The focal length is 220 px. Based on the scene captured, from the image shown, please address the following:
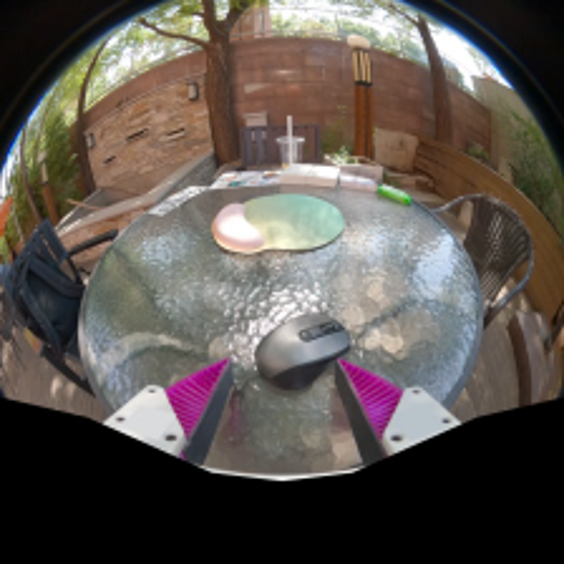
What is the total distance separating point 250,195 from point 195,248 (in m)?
0.231

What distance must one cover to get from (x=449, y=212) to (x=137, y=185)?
15.728 feet

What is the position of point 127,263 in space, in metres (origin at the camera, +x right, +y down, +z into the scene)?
(-0.298, -0.035, 0.345)

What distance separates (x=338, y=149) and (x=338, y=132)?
12.07 inches

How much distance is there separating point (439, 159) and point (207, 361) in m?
3.626

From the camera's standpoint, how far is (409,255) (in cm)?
31.7

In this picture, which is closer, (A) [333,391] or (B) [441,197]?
(A) [333,391]

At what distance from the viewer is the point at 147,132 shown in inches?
91.40

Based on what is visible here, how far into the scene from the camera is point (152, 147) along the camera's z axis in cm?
253.4

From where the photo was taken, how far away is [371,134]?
1775mm

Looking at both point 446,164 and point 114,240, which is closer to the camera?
point 114,240

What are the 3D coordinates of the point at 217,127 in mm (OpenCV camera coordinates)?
(-908, -2167, 2433)

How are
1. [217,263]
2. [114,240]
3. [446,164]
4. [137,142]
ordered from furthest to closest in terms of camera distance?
[137,142] → [446,164] → [114,240] → [217,263]

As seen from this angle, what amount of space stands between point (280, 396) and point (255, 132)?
1.390 m

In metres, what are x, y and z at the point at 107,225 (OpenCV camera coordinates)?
(-1.661, -0.530, 1.526)

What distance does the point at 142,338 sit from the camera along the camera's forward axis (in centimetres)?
22.6

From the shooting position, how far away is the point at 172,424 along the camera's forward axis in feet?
0.229

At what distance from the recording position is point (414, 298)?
0.828 ft

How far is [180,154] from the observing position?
271.7 cm

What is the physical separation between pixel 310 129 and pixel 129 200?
1676mm

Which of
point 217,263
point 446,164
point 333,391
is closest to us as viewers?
point 333,391

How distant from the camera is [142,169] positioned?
2.768 meters

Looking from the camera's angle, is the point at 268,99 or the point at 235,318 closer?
the point at 235,318
